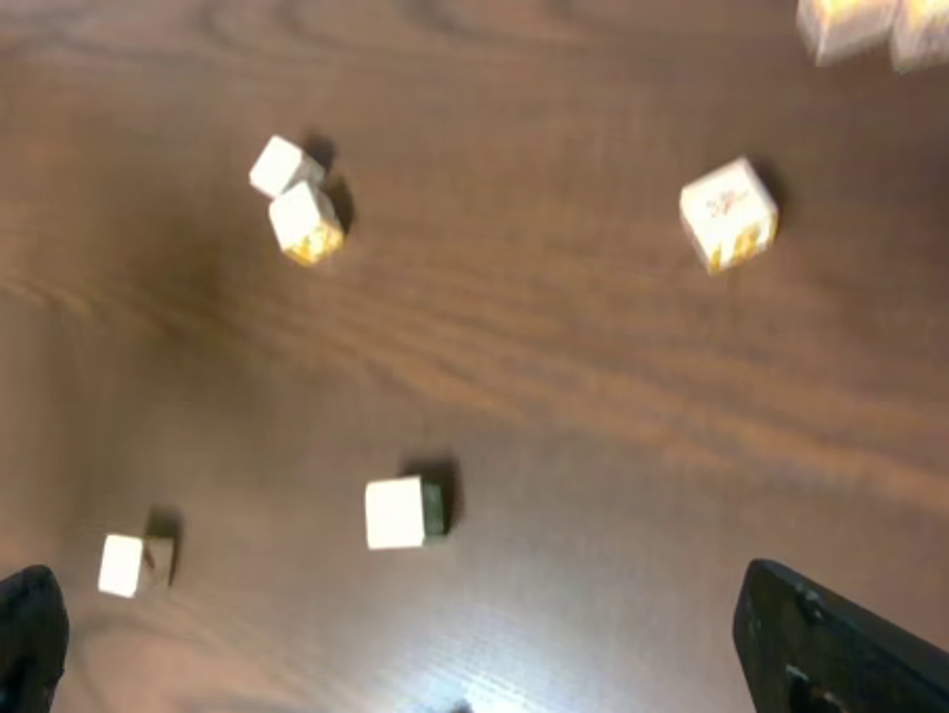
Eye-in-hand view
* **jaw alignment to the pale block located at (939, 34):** 9.0 in to the right; 3.3 in up.
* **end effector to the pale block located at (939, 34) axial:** 9.5 in.
